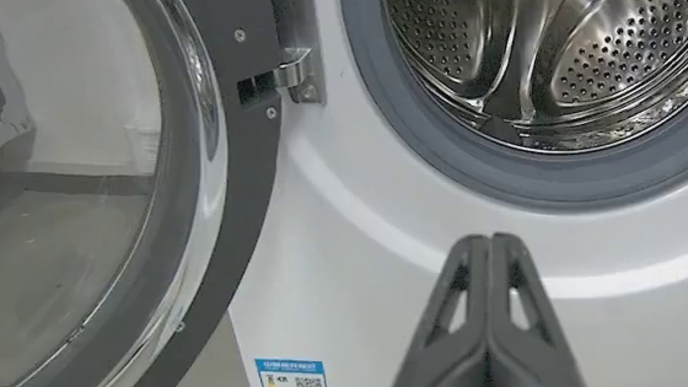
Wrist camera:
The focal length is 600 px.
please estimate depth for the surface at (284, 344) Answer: approximately 610 mm
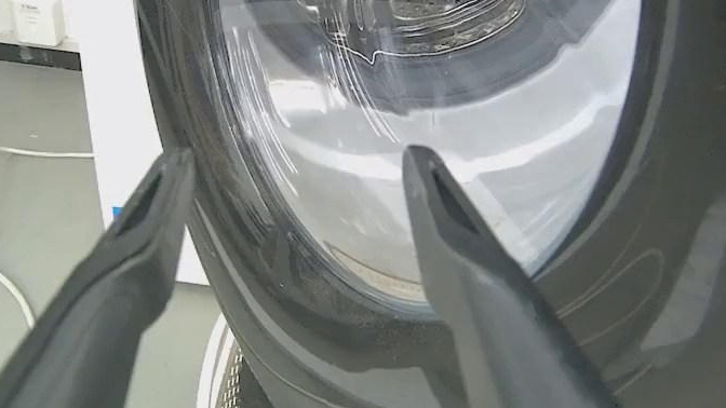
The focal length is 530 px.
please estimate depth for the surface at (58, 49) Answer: approximately 1035 mm
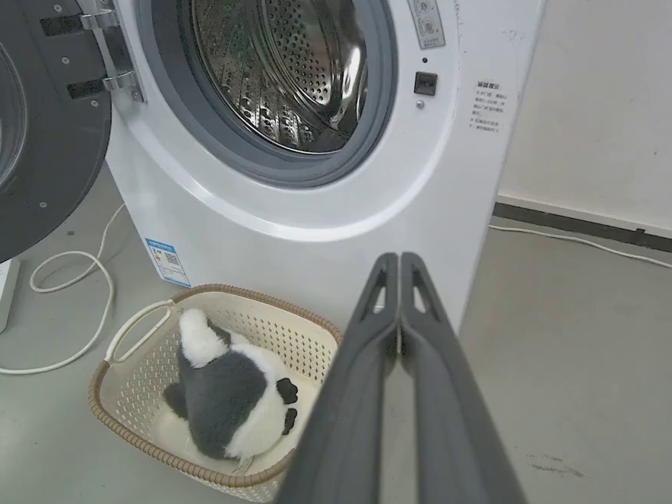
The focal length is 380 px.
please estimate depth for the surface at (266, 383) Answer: approximately 528 mm
